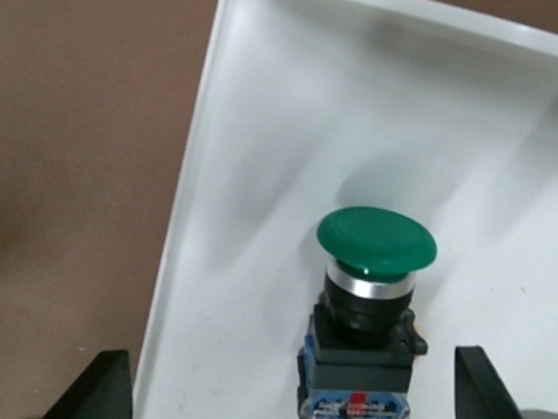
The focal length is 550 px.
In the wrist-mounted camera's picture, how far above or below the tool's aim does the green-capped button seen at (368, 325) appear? Go 0.005 m up.
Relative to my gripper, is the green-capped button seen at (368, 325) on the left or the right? Right, as far as I can tell.
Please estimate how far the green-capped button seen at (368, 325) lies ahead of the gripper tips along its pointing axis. Roughly 0.011 m ahead of the tips.
